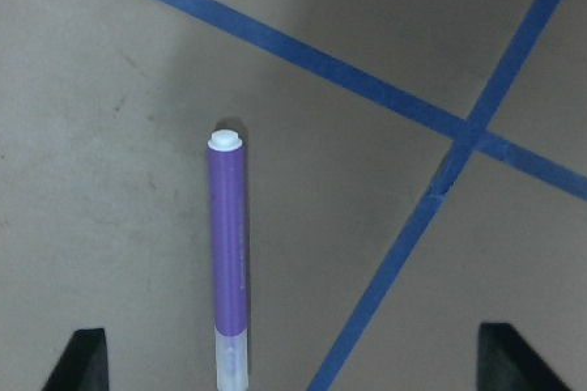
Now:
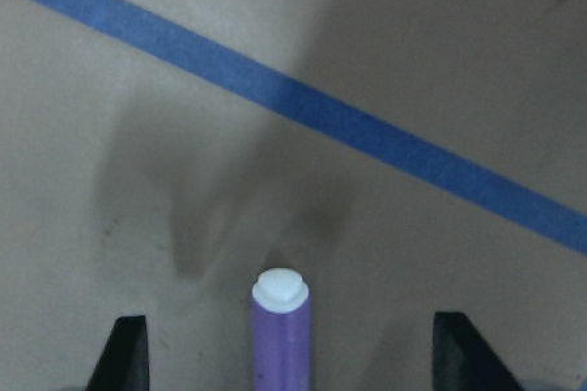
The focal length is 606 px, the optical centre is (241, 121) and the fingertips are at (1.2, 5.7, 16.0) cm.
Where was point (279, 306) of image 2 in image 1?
[223, 148]
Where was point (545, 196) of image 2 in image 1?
[384, 81]
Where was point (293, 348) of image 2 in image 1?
[233, 175]
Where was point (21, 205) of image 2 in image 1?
[62, 92]
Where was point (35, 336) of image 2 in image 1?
[68, 183]
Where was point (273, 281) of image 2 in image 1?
[221, 135]
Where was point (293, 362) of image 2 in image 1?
[233, 184]
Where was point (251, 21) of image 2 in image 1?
out of view
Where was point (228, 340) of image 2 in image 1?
[193, 181]
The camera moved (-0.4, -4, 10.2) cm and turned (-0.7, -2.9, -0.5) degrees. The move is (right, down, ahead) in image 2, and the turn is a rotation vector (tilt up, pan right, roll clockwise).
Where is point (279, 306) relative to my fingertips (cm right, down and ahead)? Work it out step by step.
Same point in image 1: (223, 148)
Lens distortion: small
Corrected for the turn = (223, 148) rotated by (0.7, 2.9, 0.5) degrees = (253, 141)
Parallax in y = 141 − 306 = -165 px
Pixels from centre = 141 − 121 = 20 px
Depth = (focal length × move down − pixels from centre × move ahead) / parallax = (606 × (-4) − 20 × 10.2) / (-165) = (-2424 − 204) / (-165) = -2628 / (-165) = 15.9 cm
Right of the camera = (x − centre x) × depth / focal length = (279 − 241) × 15.9 / 606 = 1.0 cm
Down from the camera = (y − centre y) × depth / focal length = (306 − 121) × 15.9 / 606 = 4.9 cm
Offset = (right, down, depth) − fingertips = (1.0, 4.9, 15.9) − (1.2, 5.7, 16.0) = (-0.2, -0.8, -0.1) cm
Between the fingers? yes
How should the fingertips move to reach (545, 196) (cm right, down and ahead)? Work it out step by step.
Same point in image 1: (384, 81)
Lens distortion: small
Corrected for the turn = (384, 81) rotated by (0.7, 2.9, 0.5) degrees = (417, 74)
Parallax in x = 417 − 545 = -128 px
Pixels from centre = 417 − 241 = 176 px
Depth = (focal length × move right − pixels from centre × move ahead) / parallax = (606 × (-0.4) − 176 × 10.2) / (-128) = (-242.4 − 1795.2) / (-128) = -2037.6 / (-128) = 15.9 cm
Right of the camera = (x − centre x) × depth / focal length = (545 − 241) × 15.9 / 606 = 8.0 cm
Down from the camera = (y − centre y) × depth / focal length = (196 − 121) × 15.9 / 606 = 2.0 cm
Offset = (right, down, depth) − fingertips = (8.0, 2.0, 15.9) − (1.2, 5.7, 16.0) = (6.8, -3.7, -0.1) cm
Between the fingers? no
